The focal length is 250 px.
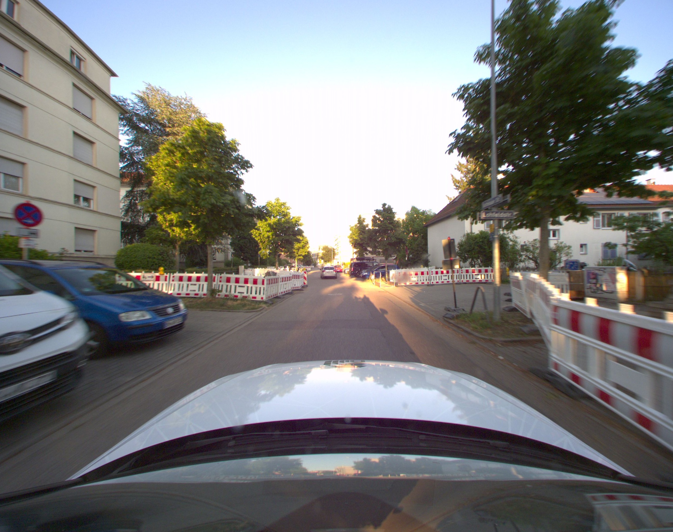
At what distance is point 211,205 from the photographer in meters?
7.91

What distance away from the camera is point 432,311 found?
8.37 metres

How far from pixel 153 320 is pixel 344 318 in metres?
4.47

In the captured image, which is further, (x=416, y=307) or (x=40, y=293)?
(x=416, y=307)

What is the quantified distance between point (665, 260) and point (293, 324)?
27.9 m

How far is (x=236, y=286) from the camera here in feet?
37.2

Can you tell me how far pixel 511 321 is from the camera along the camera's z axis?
19.4ft

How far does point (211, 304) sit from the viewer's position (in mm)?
8901

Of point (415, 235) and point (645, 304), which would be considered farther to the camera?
point (415, 235)

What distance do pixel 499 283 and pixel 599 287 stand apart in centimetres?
625

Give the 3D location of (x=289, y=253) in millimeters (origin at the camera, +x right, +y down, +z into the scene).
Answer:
(-9163, -1886, 44580)

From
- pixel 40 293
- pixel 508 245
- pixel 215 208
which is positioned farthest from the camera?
pixel 508 245

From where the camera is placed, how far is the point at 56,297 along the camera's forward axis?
303 centimetres

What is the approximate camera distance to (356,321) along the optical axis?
6829mm

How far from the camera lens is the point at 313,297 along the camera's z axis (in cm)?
1270

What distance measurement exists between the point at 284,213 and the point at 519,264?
18698 mm

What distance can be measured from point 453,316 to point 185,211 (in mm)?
9137

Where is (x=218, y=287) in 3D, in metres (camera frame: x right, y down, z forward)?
(-5.51, 1.04, 11.30)

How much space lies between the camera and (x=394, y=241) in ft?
76.5

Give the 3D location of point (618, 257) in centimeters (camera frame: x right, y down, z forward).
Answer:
(2062, -50, 1875)

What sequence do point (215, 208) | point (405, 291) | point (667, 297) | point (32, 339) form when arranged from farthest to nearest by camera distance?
point (405, 291)
point (215, 208)
point (667, 297)
point (32, 339)

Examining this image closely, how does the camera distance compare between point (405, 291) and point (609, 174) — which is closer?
point (609, 174)

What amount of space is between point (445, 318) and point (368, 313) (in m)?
2.28
